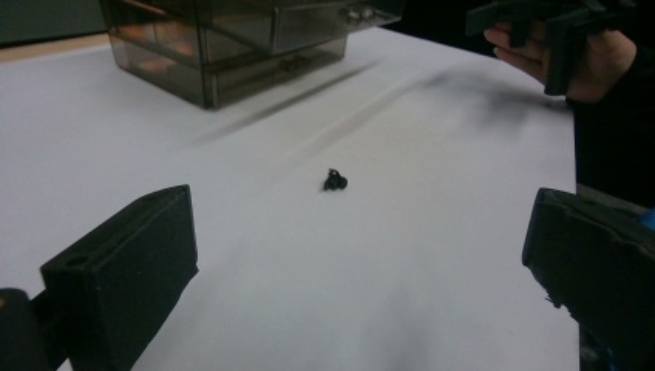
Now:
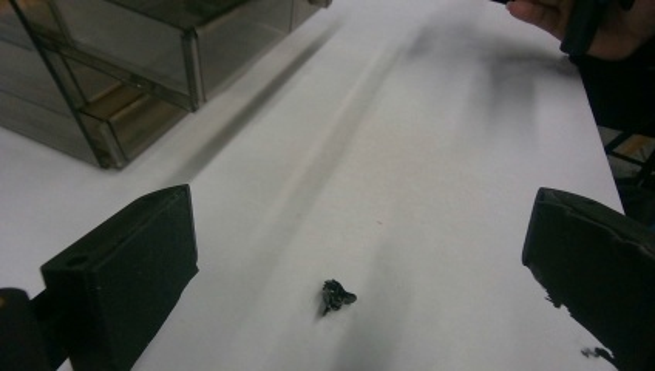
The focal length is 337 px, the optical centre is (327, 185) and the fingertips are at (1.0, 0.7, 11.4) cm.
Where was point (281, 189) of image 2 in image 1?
[311, 135]
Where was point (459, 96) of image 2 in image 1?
[460, 109]
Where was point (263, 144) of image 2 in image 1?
[304, 114]
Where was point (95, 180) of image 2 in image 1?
[196, 115]
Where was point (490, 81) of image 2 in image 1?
[488, 105]
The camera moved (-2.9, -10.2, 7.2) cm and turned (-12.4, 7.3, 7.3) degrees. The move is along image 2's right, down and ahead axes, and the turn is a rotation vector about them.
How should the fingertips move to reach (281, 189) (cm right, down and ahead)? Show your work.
Match in image 1: (311, 135)
Lens distortion: small
With the camera's turn undone = (311, 135) rotated by (12.4, -7.3, -7.3) degrees = (254, 61)
Disparity in y = 61 − 189 = -128 px
Pixels from centre = 61 − 185 = -124 px
Depth = (focal length × move down − pixels from centre × move ahead) / disparity = (337 × (-10.2) − (-124) × 7.2) / (-128) = (-3437.4 − (-892.8)) / (-128) = -2544.6 / (-128) = 19.9 cm
Right of the camera = (x − centre x) × depth / focal length = (281 − 327) × 19.9 / 337 = -2.7 cm
Down from the camera = (y − centre y) × depth / focal length = (189 − 185) × 19.9 / 337 = 0.2 cm
From the fingertips = (right, down, depth) − fingertips = (-2.7, 0.2, 19.9) − (1.0, 0.7, 11.4) = (-3.7, -0.5, 8.5) cm
Would closing now pinch that exact spot? no
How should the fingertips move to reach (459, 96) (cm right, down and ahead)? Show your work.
Match in image 1: (460, 109)
Lens distortion: small
With the camera's turn undone = (460, 109) rotated by (12.4, -7.3, -7.3) degrees = (405, 17)
Disparity in y = 17 − 96 = -79 px
Pixels from centre = 17 − 185 = -168 px
Depth = (focal length × move down − pixels from centre × move ahead) / disparity = (337 × (-10.2) − (-168) × 7.2) / (-79) = (-3437.4 − (-1209.6)) / (-79) = -2227.8 / (-79) = 28.2 cm
Right of the camera = (x − centre x) × depth / focal length = (459 − 327) × 28.2 / 337 = 11.0 cm
Down from the camera = (y − centre y) × depth / focal length = (96 − 185) × 28.2 / 337 = -7.4 cm
From the fingertips = (right, down, depth) − fingertips = (11.0, -7.4, 28.2) − (1.0, 0.7, 11.4) = (10.0, -8.1, 16.8) cm
Would closing now pinch that exact spot? no
